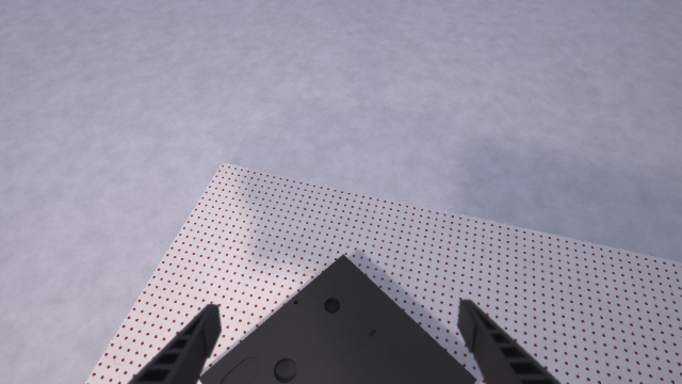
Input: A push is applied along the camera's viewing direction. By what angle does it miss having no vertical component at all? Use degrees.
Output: 53
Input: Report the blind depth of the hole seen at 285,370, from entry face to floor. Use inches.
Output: 0.4
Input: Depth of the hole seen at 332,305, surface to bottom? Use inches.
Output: 0.6
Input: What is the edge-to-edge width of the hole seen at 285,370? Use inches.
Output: 1.0
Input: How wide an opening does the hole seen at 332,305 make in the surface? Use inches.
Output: 0.8
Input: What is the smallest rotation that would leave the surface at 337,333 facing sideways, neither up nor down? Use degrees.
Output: 90
